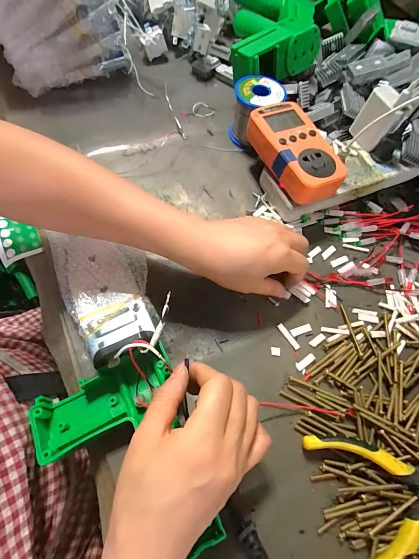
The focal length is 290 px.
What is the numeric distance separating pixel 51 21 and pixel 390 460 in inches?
23.62

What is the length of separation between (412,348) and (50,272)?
15.77 inches

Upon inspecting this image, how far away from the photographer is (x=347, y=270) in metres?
0.34

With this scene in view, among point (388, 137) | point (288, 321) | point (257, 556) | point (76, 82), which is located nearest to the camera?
point (257, 556)

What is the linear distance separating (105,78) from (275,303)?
42.4 centimetres

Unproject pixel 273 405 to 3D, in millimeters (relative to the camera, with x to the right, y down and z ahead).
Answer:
(59, 117, 268)

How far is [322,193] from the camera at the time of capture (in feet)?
1.05

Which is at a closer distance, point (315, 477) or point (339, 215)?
point (315, 477)

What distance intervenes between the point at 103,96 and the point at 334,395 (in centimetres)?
49.8

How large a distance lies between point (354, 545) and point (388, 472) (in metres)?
0.06

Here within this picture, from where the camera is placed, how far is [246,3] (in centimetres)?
47.7

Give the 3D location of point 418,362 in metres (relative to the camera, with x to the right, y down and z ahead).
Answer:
(0.212, 0.084, 0.292)

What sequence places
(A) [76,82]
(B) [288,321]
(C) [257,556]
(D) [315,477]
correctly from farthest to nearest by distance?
(A) [76,82]
(B) [288,321]
(D) [315,477]
(C) [257,556]

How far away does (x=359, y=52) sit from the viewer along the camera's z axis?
427 mm

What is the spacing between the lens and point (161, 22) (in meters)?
0.47

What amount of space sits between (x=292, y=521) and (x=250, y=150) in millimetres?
407

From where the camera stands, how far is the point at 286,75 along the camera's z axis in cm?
41.0

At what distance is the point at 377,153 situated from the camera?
1.217 ft

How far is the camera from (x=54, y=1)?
1.155 ft

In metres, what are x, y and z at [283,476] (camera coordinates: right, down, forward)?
(0.063, 0.169, 0.248)

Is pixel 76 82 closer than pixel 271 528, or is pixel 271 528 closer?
pixel 271 528

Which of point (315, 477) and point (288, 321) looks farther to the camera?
point (288, 321)

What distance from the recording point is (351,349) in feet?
0.97
